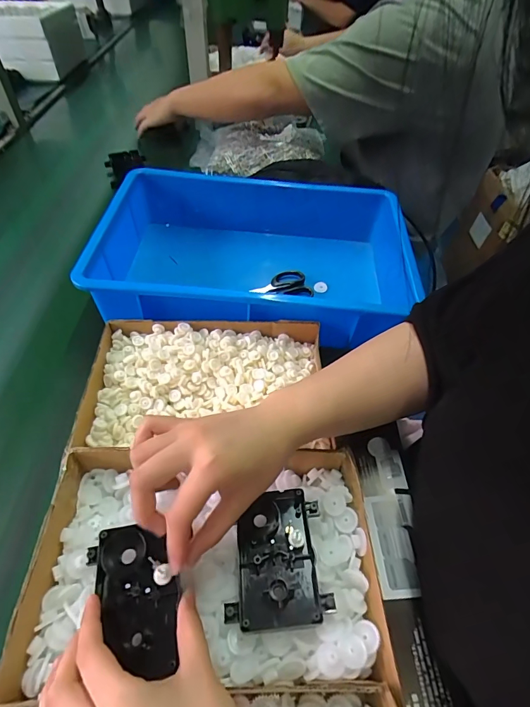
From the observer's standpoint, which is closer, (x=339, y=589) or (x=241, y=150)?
(x=339, y=589)

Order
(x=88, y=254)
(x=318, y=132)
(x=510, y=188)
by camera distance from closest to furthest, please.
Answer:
(x=88, y=254), (x=318, y=132), (x=510, y=188)

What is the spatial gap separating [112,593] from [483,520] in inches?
13.97

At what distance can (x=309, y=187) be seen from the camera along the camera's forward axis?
601 millimetres

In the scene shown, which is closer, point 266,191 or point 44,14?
point 266,191

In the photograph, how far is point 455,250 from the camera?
1370mm

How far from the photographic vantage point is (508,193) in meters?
1.217

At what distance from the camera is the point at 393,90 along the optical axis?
0.620 meters

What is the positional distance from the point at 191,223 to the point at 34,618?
1.762ft

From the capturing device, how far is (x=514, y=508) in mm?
391

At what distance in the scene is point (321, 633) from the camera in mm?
292

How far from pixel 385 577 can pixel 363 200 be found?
50.7cm

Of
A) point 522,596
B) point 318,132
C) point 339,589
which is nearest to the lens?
point 339,589

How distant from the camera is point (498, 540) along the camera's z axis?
0.387 metres

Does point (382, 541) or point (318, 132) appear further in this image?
point (318, 132)

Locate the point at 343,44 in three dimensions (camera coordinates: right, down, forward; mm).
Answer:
(120, -470, 594)

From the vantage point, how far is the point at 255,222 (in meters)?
0.632

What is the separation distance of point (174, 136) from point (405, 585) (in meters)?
0.914

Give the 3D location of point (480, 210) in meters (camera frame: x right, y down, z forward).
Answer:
(0.738, -0.489, 1.337)

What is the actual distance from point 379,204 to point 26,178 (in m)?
0.684

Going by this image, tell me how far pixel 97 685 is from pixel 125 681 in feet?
0.050

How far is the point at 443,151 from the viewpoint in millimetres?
717

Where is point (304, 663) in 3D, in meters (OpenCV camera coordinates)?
(0.028, 0.223, 0.280)
